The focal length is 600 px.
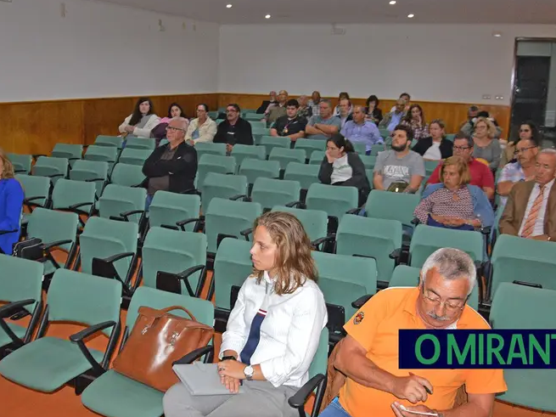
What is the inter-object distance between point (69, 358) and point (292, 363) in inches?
50.4

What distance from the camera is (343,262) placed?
3725 mm

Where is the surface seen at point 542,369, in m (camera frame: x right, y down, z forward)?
(1.39, 0.85, 3.25)

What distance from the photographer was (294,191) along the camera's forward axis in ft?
19.6

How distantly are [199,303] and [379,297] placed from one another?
1.03 meters

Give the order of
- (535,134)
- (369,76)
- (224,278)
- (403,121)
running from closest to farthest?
1. (224,278)
2. (535,134)
3. (403,121)
4. (369,76)

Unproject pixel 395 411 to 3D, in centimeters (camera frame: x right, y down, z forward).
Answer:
(46, 79, 237)

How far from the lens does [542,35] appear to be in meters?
15.1

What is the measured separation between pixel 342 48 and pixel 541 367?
560 inches

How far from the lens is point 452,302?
233cm

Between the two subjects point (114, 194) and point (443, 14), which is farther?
point (443, 14)

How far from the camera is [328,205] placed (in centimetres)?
576

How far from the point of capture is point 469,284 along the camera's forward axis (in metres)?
2.33

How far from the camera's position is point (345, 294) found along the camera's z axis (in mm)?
3688

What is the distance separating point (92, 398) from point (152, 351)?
0.35 m

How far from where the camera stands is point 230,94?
56.5 feet

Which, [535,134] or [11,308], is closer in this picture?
[11,308]

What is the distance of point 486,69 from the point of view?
15.4m

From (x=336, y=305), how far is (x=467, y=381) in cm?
125

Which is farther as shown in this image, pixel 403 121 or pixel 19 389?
pixel 403 121

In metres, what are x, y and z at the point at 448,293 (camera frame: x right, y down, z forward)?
(0.65, 0.32, 2.32)

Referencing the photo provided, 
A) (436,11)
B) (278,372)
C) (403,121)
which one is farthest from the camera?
(436,11)

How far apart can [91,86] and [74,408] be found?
936cm
